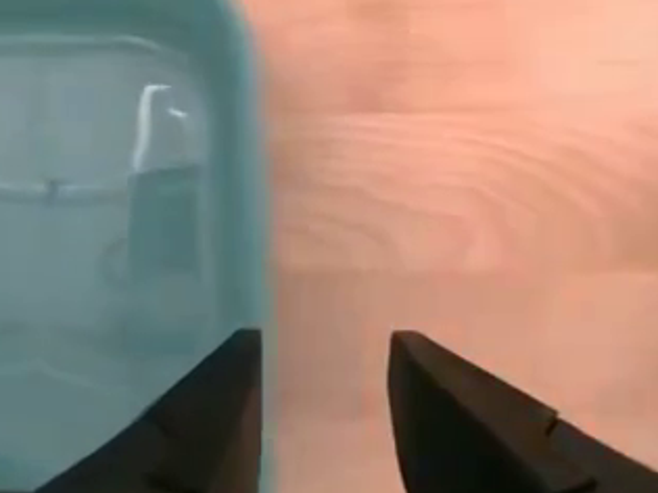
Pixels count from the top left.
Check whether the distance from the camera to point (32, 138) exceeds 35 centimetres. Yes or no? No.
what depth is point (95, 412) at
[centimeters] 21.2 centimetres.
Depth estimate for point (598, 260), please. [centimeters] 21.2 centimetres.
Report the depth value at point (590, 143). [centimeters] 20.5 centimetres.
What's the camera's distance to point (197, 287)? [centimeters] 20.6 centimetres.
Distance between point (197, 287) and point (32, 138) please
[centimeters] 6.7 centimetres.
